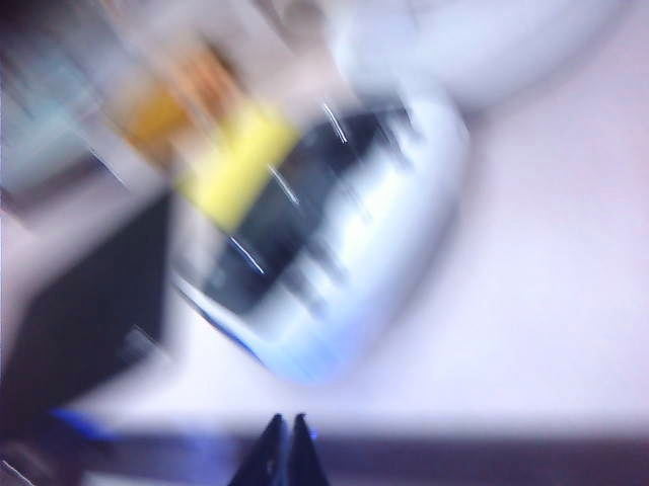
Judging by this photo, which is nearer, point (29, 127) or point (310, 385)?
point (310, 385)

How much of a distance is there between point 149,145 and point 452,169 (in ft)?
1.356

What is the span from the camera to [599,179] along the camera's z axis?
223mm

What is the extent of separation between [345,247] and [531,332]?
9.1cm

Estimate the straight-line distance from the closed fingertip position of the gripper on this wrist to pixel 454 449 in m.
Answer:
0.133

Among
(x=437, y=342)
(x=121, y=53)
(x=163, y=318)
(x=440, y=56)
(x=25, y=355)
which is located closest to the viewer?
(x=437, y=342)

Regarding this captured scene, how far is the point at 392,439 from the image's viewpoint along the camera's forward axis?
0.716 feet

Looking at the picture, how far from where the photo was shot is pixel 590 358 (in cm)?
18.7

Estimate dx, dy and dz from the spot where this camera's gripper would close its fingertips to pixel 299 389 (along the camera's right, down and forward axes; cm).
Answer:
(-0.9, 4.8, 17.0)

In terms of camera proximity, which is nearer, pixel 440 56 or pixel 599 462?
pixel 599 462

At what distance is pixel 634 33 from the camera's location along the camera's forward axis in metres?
0.254

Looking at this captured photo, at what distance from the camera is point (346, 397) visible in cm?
24.5

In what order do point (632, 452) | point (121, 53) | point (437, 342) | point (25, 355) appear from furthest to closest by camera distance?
point (121, 53), point (25, 355), point (437, 342), point (632, 452)

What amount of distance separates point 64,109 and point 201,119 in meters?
0.319

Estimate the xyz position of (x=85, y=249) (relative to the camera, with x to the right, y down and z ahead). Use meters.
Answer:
(-0.303, 0.010, 0.574)

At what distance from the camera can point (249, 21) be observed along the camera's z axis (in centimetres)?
49.9

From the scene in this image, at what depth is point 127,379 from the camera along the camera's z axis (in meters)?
0.372

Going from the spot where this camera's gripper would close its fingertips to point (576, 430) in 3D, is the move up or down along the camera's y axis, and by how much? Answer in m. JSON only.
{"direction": "down", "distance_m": 0.035}

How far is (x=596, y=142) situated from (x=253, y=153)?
9.61 inches

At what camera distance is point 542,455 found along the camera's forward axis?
0.590ft

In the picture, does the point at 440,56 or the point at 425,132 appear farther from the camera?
the point at 440,56

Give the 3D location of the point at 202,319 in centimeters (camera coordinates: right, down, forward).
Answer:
(-9.9, 6.0, 35.6)

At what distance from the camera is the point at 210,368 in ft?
1.052

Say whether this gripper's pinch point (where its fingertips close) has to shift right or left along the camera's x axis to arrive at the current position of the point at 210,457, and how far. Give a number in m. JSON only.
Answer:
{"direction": "left", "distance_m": 0.064}

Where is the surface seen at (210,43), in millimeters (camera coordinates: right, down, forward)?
(-137, -227, 528)

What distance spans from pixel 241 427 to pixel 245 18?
1.361ft

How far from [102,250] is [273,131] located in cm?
29.0
